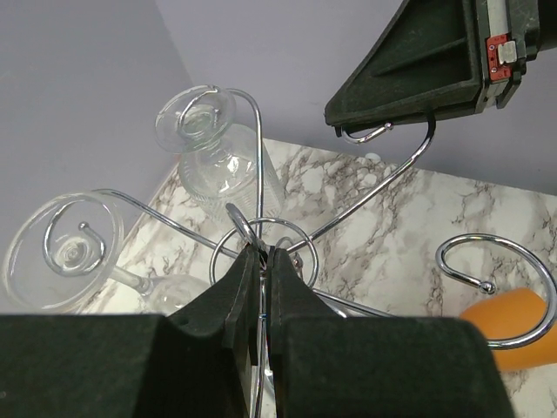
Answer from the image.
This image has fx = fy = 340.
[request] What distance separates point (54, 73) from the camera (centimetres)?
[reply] 43.7 centimetres
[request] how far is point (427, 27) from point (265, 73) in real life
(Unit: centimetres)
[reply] 44.6 centimetres
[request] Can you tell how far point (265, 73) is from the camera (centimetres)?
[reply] 58.8 centimetres
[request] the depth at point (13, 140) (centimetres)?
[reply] 41.5 centimetres
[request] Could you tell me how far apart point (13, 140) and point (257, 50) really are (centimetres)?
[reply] 36.5 centimetres
